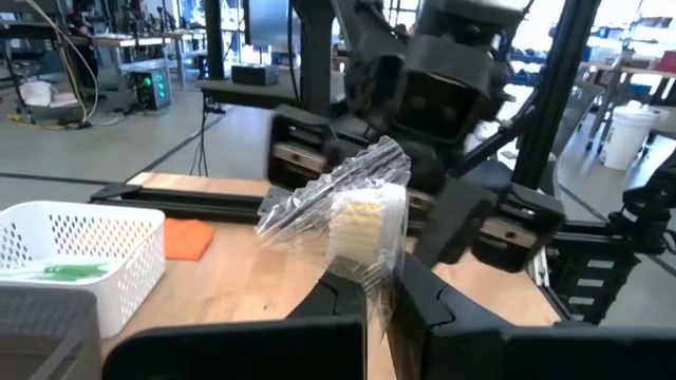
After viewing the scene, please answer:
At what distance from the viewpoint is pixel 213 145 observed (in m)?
3.33

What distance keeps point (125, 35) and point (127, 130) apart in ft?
4.59

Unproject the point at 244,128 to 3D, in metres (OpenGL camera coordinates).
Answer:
(-1.107, 0.749, -3.929)

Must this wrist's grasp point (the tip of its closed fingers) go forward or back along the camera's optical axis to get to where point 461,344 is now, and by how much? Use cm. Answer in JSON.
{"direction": "back", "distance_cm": 6.3}

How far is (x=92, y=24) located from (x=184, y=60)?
3.895ft

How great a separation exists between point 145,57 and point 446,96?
17.443 ft

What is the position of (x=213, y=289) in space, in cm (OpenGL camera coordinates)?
(-16.7, -12.7, -44.7)

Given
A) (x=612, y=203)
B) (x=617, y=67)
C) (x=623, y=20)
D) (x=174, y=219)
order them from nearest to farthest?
1. (x=174, y=219)
2. (x=612, y=203)
3. (x=617, y=67)
4. (x=623, y=20)

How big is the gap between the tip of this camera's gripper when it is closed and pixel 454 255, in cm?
10.4

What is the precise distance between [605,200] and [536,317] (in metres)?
3.04

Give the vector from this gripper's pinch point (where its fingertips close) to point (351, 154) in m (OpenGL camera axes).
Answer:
(-0.004, 0.041, -0.085)

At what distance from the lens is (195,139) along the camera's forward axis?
3492 mm

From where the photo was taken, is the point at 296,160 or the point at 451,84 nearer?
the point at 451,84

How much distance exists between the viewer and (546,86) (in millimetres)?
490

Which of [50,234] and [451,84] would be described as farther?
[50,234]

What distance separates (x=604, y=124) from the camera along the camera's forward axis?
3.80 metres

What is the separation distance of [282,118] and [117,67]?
486.8 cm

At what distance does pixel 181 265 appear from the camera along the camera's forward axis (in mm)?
483

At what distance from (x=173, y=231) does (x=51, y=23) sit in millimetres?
4222

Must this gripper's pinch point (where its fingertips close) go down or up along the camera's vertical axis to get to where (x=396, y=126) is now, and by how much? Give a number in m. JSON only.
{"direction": "up", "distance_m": 0.061}

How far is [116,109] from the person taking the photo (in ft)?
13.54

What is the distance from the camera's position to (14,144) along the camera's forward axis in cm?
303.0

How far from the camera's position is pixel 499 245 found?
21.9cm

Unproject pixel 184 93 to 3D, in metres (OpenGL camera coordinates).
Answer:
(-2.390, 1.527, -5.194)

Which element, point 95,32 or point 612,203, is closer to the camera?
point 612,203

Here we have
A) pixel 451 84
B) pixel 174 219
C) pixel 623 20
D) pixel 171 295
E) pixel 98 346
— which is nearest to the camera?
pixel 451 84

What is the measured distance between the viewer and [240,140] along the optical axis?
3487mm
